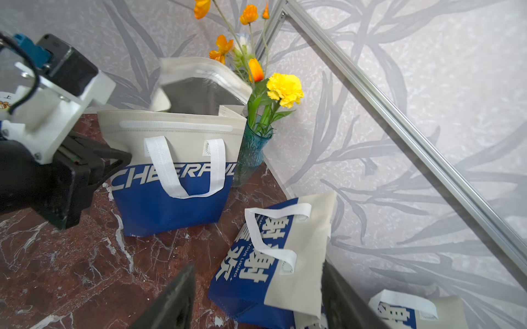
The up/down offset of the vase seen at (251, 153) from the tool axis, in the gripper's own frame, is 10.6 cm down.
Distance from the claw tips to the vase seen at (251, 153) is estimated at 40.6 cm.
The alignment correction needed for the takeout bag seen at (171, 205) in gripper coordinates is 15.9 cm left and 12.3 cm down.
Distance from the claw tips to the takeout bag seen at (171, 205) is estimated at 29.0 cm.
